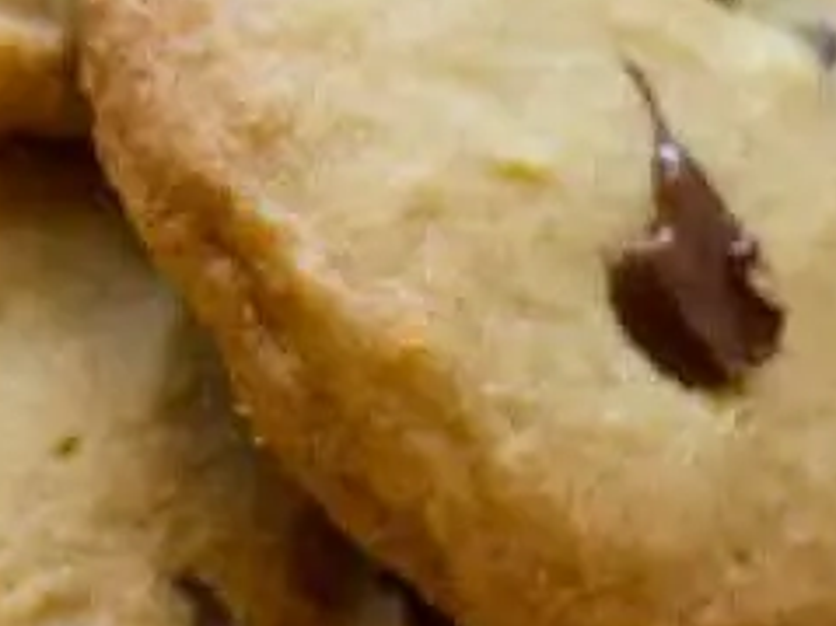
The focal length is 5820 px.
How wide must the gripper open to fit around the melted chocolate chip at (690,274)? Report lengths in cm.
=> 0.8 centimeters.
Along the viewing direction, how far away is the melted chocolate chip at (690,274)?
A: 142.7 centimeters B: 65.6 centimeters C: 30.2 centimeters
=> C
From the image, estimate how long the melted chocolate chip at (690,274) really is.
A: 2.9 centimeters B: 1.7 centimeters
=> B
